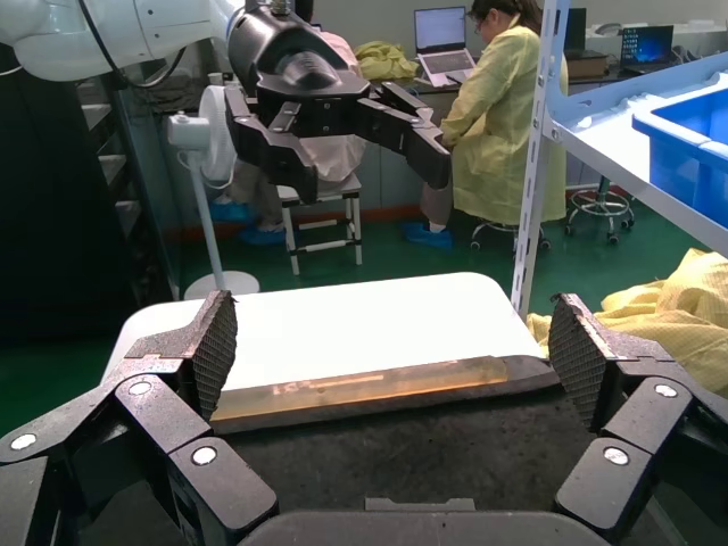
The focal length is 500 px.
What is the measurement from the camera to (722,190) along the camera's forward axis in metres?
0.357

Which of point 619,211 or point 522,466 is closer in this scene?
point 522,466

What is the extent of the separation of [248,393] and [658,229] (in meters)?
2.736

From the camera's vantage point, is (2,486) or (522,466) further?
(522,466)

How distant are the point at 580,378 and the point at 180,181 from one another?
8.122 ft

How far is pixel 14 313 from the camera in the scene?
1920 millimetres

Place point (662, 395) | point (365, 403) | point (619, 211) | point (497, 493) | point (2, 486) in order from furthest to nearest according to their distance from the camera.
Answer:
point (619, 211) → point (365, 403) → point (497, 493) → point (662, 395) → point (2, 486)

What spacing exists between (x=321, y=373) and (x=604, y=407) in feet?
1.700

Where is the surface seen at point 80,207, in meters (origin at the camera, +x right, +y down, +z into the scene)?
(-0.995, -0.229, 1.735)

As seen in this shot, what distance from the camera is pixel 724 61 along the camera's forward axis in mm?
631

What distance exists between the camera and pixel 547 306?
2085mm

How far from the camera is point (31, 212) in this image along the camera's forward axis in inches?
67.75

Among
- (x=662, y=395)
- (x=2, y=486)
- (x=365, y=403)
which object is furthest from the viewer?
(x=365, y=403)

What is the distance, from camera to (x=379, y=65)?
2267 mm

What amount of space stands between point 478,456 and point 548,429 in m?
0.088

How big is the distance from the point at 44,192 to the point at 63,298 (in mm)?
435

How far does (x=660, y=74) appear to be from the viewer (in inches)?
24.53

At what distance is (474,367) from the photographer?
592 millimetres

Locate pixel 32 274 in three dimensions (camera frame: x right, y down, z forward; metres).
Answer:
(-1.236, 0.007, 1.841)

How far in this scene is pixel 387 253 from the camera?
2.499 metres

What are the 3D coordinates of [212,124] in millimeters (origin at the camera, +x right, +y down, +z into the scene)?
(-549, -536, 1795)

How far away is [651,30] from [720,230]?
2829 mm

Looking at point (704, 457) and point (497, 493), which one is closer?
point (704, 457)
